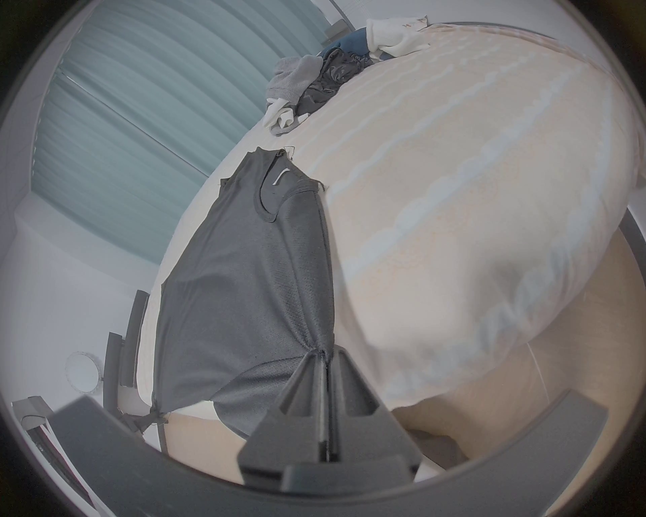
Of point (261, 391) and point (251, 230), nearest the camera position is point (261, 391).
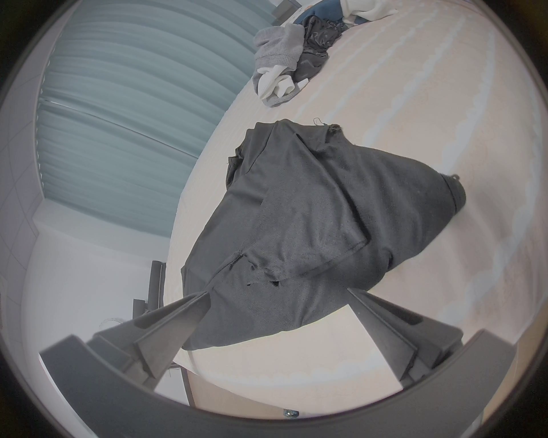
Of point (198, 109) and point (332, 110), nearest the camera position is point (332, 110).
